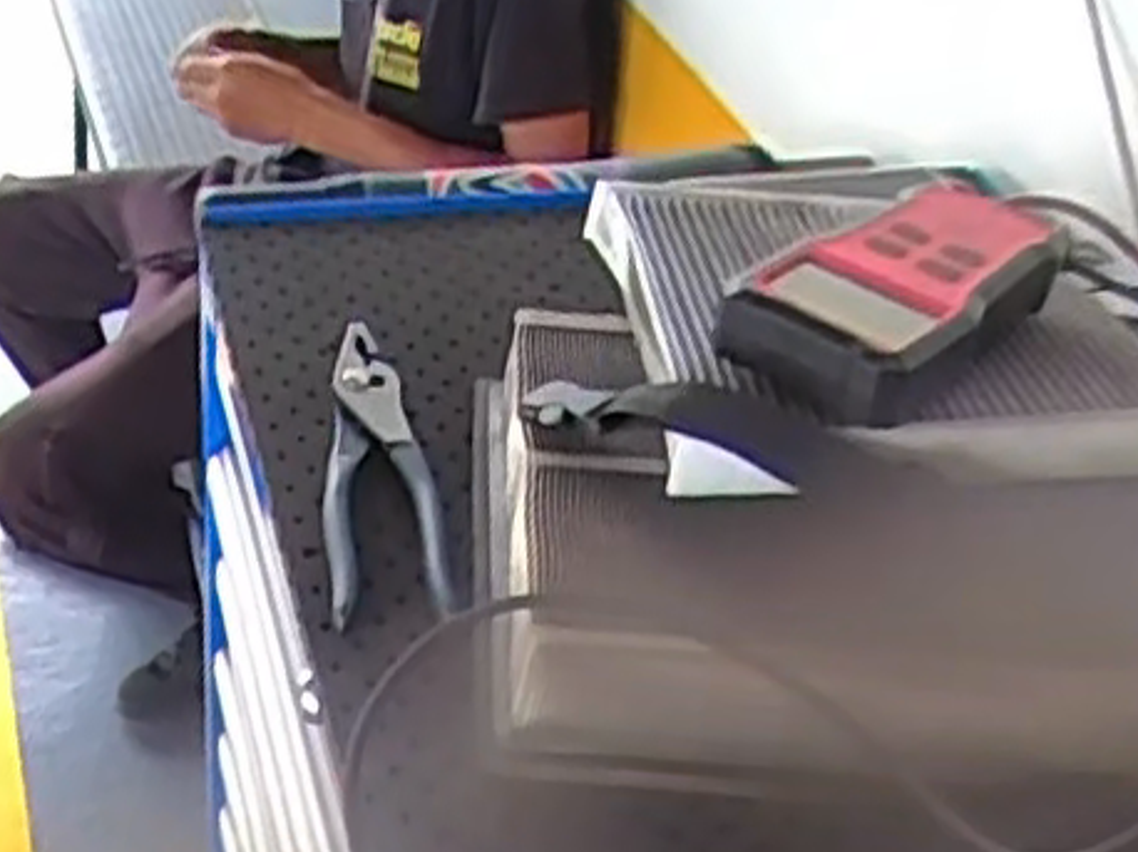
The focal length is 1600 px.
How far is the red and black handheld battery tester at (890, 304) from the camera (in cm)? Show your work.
Edges: (752, 373), (1056, 223)
Physical span across the line of sight ≈ 13.4 cm
Span in pixels = sqrt((1056 - 752)^2 + (373 - 223)^2) = 339 px
Distance from the camera = focal length * physical span / span in pixels = 1600 * 13.4 / 339 = 63.2 cm
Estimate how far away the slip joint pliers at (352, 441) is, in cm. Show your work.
Edges: (358, 320), (337, 631)
Physical span across the line of sight ≈ 13.5 cm
Span in pixels = sqrt((358 - 337)^2 + (631 - 320)^2) = 312 px
Distance from the camera = focal length * physical span / span in pixels = 1600 * 13.5 / 312 = 69.2 cm
